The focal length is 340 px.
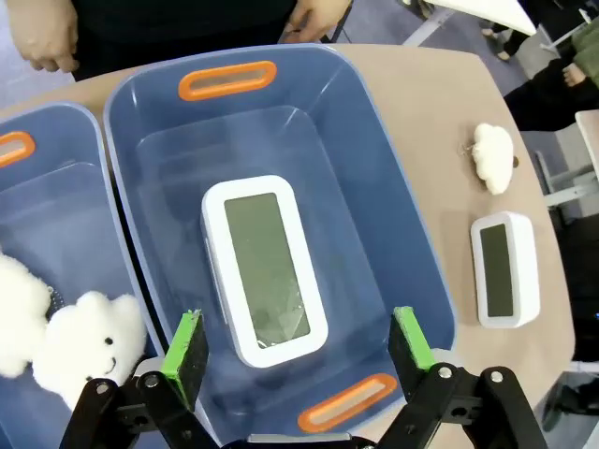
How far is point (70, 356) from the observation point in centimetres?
18.1

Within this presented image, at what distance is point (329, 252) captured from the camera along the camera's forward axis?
31.5cm

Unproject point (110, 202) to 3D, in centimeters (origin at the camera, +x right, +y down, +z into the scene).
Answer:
(-11.1, -1.6, 17.9)

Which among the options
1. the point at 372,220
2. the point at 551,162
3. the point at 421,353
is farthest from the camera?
the point at 551,162

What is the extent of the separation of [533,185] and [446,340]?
403mm

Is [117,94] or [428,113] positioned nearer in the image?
[117,94]

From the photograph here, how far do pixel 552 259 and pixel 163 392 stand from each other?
2.008ft

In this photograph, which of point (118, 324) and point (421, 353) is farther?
point (118, 324)

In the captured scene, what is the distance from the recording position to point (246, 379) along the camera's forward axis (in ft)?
0.870

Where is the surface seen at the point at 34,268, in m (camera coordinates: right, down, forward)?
(-0.222, 0.033, 0.221)

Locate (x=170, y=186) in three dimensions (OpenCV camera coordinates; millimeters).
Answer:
(-110, -37, 275)

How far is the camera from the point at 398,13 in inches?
61.94

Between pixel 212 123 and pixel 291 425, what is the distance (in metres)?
0.267

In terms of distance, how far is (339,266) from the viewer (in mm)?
315

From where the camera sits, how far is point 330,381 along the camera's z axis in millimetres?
281

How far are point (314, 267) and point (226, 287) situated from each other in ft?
0.340

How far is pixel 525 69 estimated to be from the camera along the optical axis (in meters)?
2.081

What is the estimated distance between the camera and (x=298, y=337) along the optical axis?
236 millimetres

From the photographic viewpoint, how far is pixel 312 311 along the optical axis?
24.4 centimetres

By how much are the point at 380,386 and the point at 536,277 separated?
24.6 cm

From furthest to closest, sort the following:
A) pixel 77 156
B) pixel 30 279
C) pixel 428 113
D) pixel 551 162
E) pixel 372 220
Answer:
pixel 551 162 > pixel 428 113 > pixel 372 220 > pixel 77 156 > pixel 30 279

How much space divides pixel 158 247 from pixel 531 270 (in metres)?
0.394

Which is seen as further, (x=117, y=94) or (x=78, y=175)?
(x=78, y=175)
